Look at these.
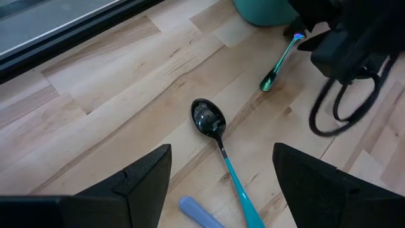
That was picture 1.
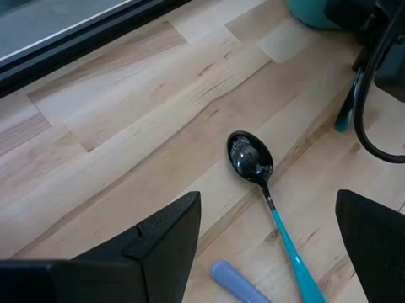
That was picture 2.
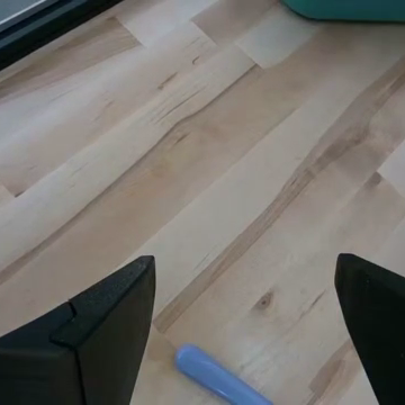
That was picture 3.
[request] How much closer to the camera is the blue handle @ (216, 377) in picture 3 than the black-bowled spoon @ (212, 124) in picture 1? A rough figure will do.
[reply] 4 cm
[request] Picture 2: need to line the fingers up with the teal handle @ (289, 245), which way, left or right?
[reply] right
